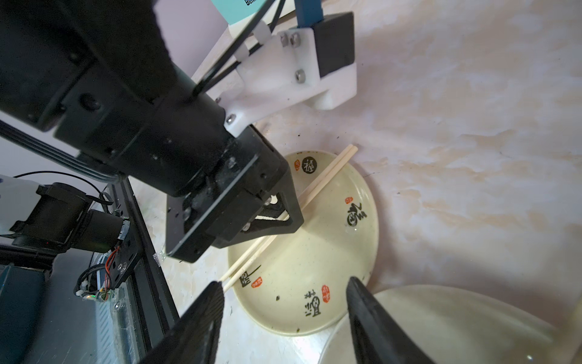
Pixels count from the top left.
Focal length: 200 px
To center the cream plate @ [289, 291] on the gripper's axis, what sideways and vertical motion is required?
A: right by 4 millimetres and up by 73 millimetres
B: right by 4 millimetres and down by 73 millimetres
B
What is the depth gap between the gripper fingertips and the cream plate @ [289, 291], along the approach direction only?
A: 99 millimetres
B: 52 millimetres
B
